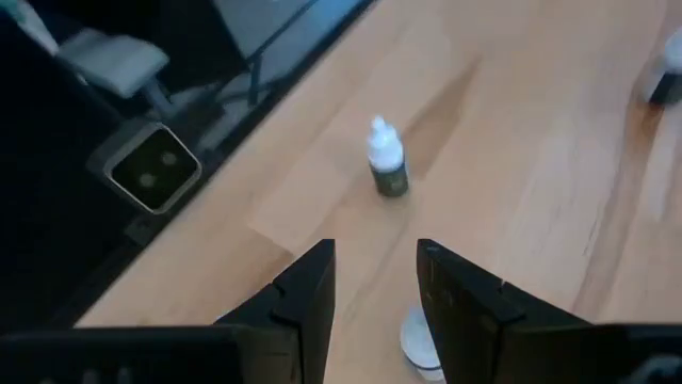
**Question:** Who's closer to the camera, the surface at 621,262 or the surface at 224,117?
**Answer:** The surface at 621,262

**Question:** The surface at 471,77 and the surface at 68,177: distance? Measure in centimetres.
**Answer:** 32.6 centimetres

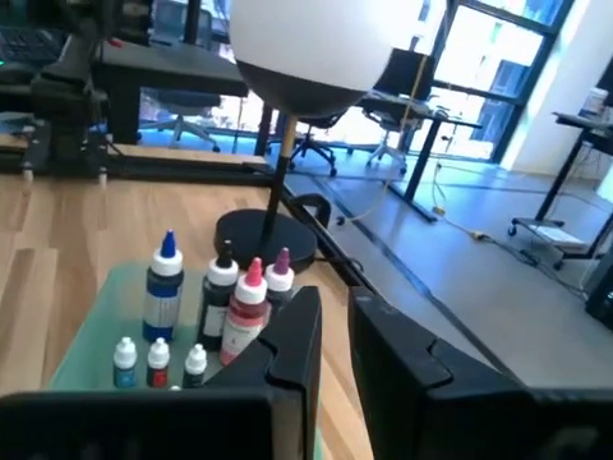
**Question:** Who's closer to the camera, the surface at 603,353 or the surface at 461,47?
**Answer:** The surface at 603,353

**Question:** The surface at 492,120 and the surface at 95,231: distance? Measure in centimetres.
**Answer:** 496.0 centimetres

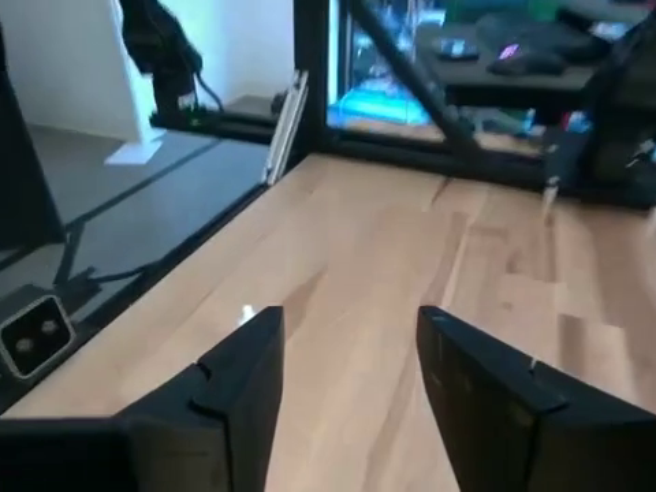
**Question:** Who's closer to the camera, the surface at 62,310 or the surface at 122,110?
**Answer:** The surface at 62,310

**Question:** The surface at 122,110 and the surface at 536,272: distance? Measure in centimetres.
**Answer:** 305.4 centimetres

